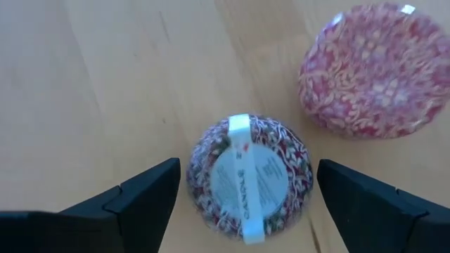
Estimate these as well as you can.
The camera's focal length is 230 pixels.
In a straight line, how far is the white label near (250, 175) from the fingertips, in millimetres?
Roughly 13 mm.
